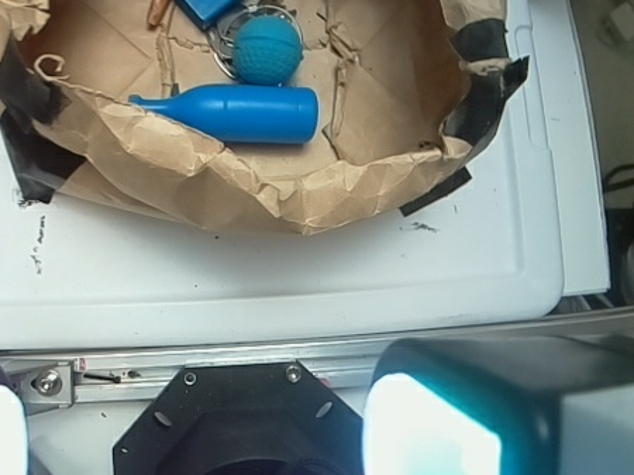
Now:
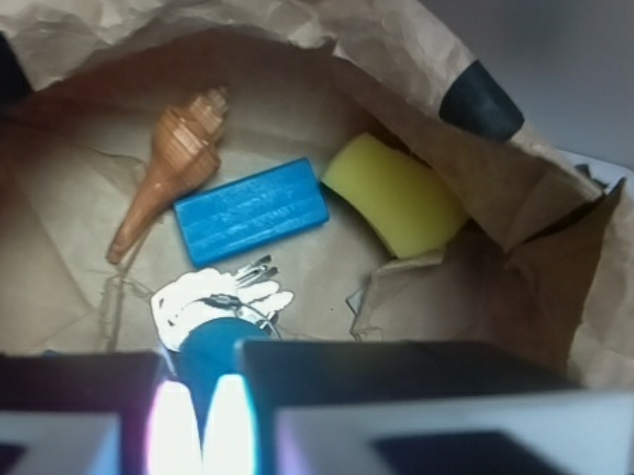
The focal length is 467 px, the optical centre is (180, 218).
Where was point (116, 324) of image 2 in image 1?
[172, 64]
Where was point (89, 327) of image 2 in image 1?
[155, 70]
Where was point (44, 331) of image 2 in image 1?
[124, 84]
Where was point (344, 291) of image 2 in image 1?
[314, 8]
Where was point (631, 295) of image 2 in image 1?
out of view
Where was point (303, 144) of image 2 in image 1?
out of view
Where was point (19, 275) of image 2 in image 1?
[96, 53]
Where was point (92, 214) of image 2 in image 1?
[133, 1]
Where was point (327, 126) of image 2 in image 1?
out of view
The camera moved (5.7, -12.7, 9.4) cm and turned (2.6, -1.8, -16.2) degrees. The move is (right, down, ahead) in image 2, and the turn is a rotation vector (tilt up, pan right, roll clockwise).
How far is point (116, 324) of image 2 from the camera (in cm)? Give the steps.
Match in image 1: (172, 64)
Lens distortion: small
Without the rotation = (172, 64) rotated by (-2.6, 1.8, 16.2) degrees = (226, 93)
Disparity in y = 93 − 324 = -231 px
Pixels from centre = 93 − 218 = -125 px
Depth = (focal length × move down − pixels from centre × move ahead) ÷ disparity = (467 × (-12.7) − (-125) × 9.4) ÷ (-231) = (-5930.9 − (-1175)) ÷ (-231) = -4755.9 ÷ (-231) = 20.6 cm
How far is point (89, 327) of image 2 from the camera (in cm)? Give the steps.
Match in image 1: (155, 70)
Lens distortion: small
Without the rotation = (155, 70) rotated by (-2.6, 1.8, 16.2) degrees = (208, 94)
Disparity in y = 94 − 327 = -233 px
Pixels from centre = 94 − 218 = -124 px
Depth = (focal length × move down − pixels from centre × move ahead) ÷ disparity = (467 × (-12.7) − (-124) × 9.4) ÷ (-233) = (-5930.9 − (-1165.6)) ÷ (-233) = -4765.3 ÷ (-233) = 20.5 cm
